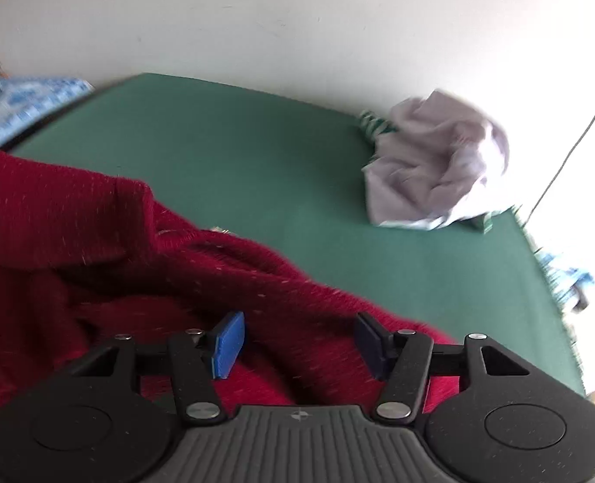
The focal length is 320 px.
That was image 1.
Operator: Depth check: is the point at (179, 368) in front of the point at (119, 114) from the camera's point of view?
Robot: Yep
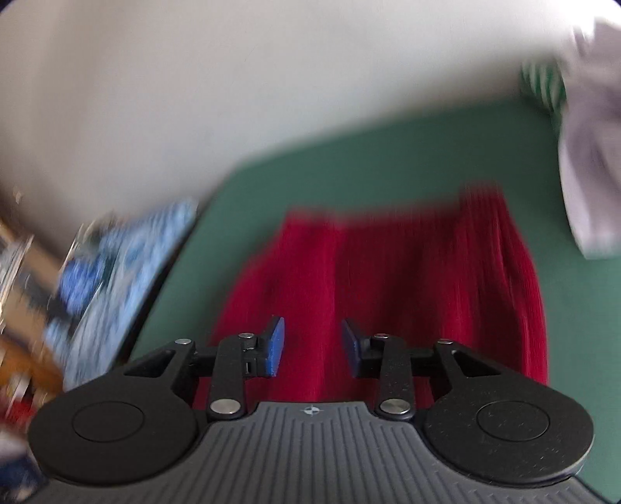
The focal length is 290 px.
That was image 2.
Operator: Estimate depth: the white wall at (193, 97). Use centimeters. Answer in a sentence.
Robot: The white wall at (193, 97) sits 45.7 cm from the camera.
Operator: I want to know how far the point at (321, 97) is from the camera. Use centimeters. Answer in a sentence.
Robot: From the look of it, the point at (321, 97) is 41.3 cm from the camera.
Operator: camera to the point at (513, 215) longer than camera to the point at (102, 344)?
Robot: Nope
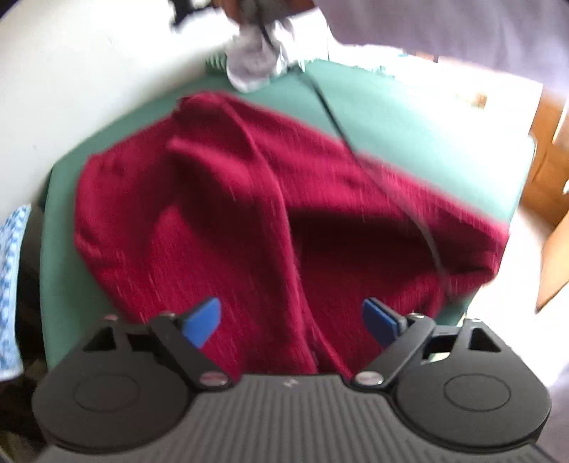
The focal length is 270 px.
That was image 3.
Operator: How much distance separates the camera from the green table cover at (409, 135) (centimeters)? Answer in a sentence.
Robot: Looking through the camera, the green table cover at (409, 135) is about 34.8 cm away.
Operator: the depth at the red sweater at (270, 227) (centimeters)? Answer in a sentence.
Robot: The red sweater at (270, 227) appears at a camera distance of 21.4 cm.
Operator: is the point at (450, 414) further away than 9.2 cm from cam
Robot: Nope
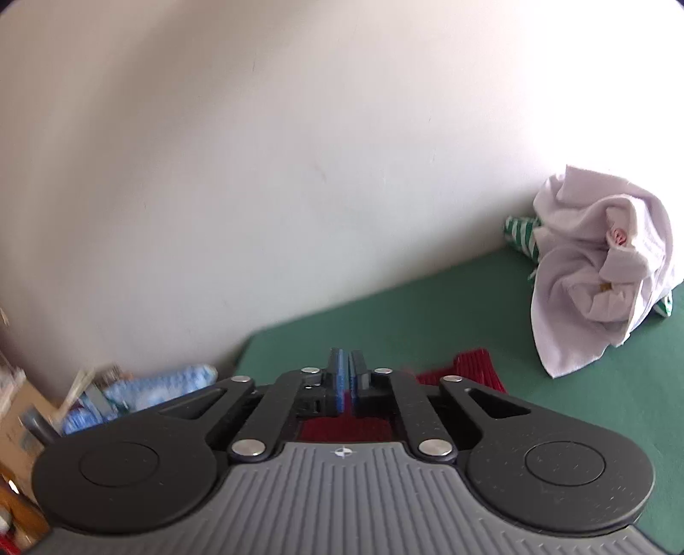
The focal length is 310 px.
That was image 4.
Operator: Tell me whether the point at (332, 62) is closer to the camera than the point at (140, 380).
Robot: Yep
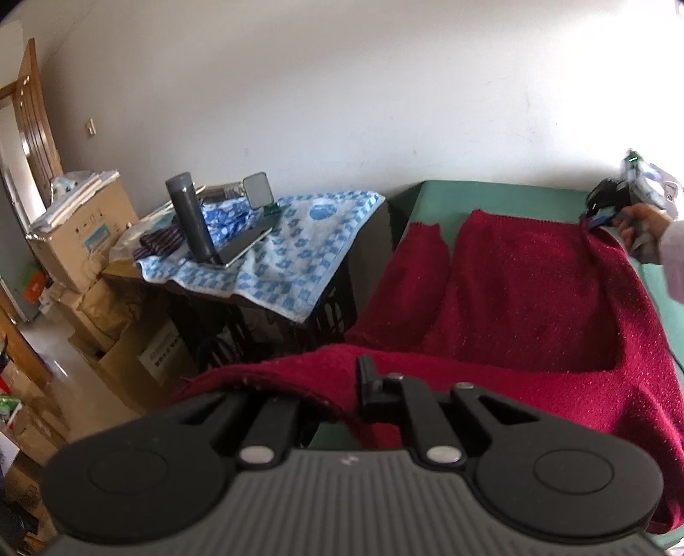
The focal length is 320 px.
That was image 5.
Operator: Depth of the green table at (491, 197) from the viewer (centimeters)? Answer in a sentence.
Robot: The camera is separated from the green table at (491, 197) by 70.2 cm.
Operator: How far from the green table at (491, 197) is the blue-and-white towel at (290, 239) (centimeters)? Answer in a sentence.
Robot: As the crow flies, the blue-and-white towel at (290, 239) to the green table at (491, 197) is 47.4 cm.
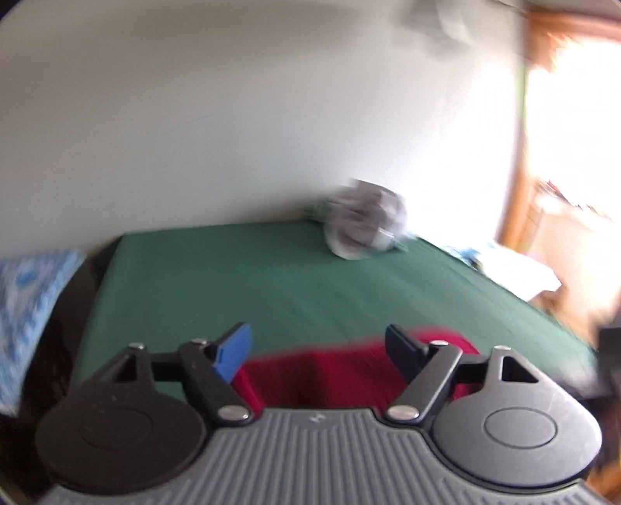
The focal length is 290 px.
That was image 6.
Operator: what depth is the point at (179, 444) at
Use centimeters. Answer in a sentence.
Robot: The depth of the point at (179, 444) is 4.6 cm.
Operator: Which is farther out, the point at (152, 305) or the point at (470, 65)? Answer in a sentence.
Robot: Of the two, the point at (152, 305) and the point at (470, 65), the farther is the point at (470, 65).
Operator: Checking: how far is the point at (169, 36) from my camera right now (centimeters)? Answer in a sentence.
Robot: Relative to the camera, the point at (169, 36) sits at a depth of 45.3 cm.
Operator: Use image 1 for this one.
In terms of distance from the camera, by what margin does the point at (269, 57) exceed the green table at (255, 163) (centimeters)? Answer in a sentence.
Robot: The distance from the camera to the point at (269, 57) exceeds that to the green table at (255, 163) by 15.8 cm.
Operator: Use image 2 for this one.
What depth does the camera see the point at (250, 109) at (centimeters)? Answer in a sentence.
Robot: From where the picture was taken, the point at (250, 109) is about 46.0 cm away.
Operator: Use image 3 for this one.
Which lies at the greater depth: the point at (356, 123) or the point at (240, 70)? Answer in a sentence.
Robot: Seen from the camera, of the point at (356, 123) and the point at (240, 70) the further one is the point at (240, 70).
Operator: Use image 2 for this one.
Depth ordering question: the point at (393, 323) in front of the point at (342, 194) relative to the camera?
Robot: Yep
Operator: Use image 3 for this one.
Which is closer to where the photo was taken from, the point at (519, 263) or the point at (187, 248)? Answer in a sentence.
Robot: From the camera's viewpoint, the closer of the point at (519, 263) and the point at (187, 248) is the point at (187, 248).
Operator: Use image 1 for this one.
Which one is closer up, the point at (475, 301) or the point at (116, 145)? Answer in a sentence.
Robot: Checking the point at (475, 301) against the point at (116, 145), the one with less depth is the point at (475, 301).
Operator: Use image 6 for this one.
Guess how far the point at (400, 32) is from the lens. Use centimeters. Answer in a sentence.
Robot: The camera sees the point at (400, 32) at a depth of 70.0 cm.
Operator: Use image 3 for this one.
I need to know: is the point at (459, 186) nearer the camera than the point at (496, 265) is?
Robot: Nope
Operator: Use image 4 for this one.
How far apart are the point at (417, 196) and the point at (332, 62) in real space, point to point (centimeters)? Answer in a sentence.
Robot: The estimated distance from the point at (332, 62) to the point at (417, 196) is 26.3 cm.
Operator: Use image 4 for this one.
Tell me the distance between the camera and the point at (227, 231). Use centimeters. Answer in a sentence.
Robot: The camera is separated from the point at (227, 231) by 58.2 cm.
